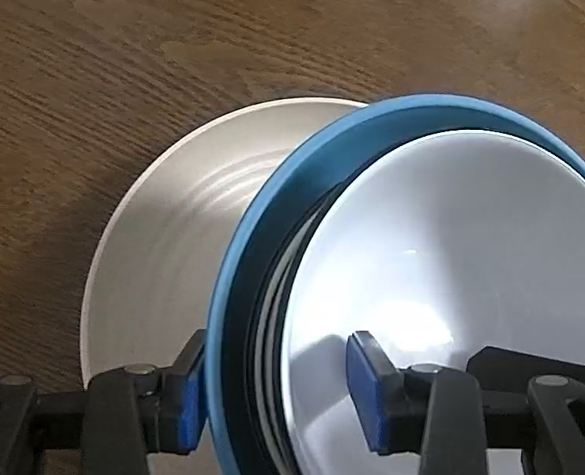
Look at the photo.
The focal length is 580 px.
which is nearer, the spot at (x=530, y=0) or the spot at (x=419, y=392)
A. the spot at (x=530, y=0) B. the spot at (x=419, y=392)
B
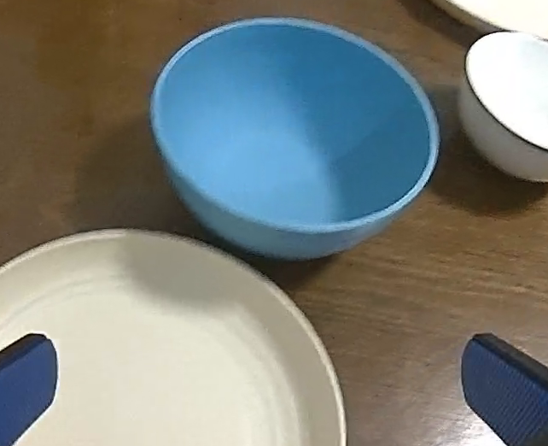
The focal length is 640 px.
which is nearer, the spot at (x=363, y=332) or the spot at (x=106, y=84)
A. the spot at (x=363, y=332) B. the spot at (x=106, y=84)
A
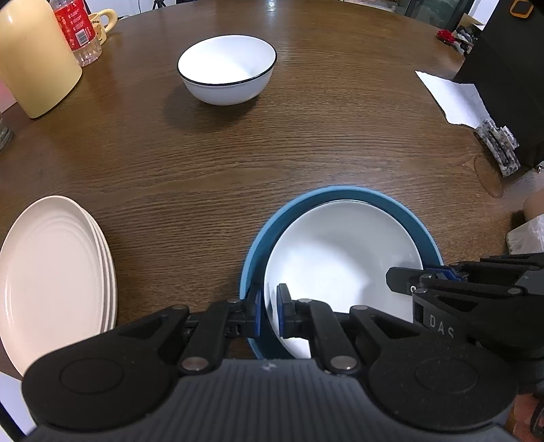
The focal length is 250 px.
which is nearer, the spot at (x=173, y=143) or the spot at (x=314, y=289)
A. the spot at (x=314, y=289) B. the spot at (x=173, y=143)
A
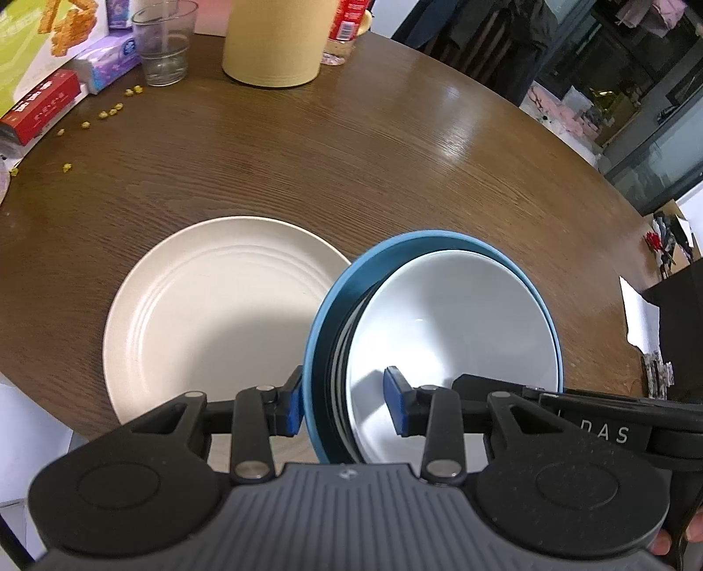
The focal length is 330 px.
which is nearer, the spot at (x=364, y=448) or the spot at (x=426, y=356)
A. the spot at (x=426, y=356) B. the spot at (x=364, y=448)
B
